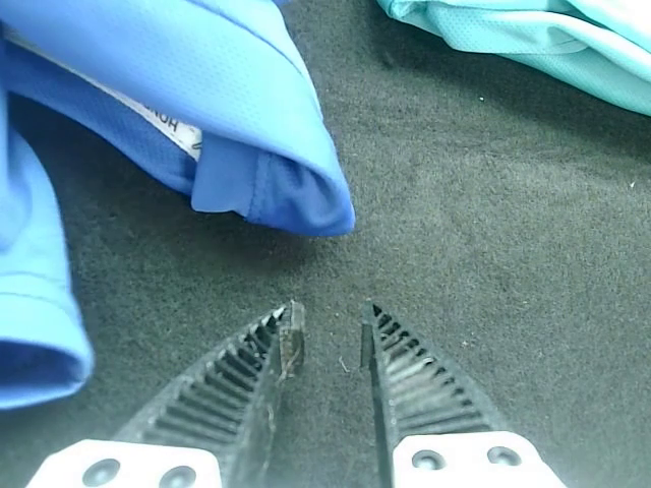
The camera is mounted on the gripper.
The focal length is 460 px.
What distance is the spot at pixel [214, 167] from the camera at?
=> approximately 4.9 in
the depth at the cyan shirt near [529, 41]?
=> approximately 6.6 in
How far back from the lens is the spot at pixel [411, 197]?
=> approximately 6.3 in
